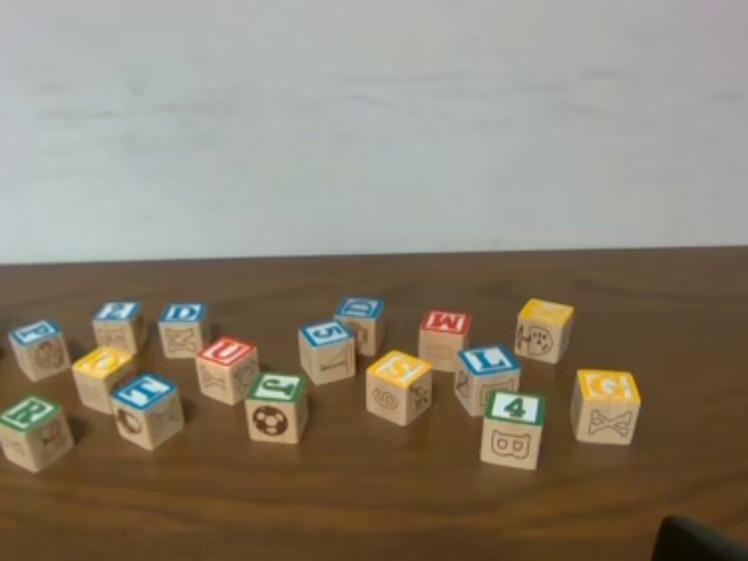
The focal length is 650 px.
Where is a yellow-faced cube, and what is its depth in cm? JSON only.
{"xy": [544, 321], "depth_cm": 43.1}
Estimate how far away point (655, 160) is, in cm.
55.1
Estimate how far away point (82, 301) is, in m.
0.571
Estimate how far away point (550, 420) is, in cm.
38.7
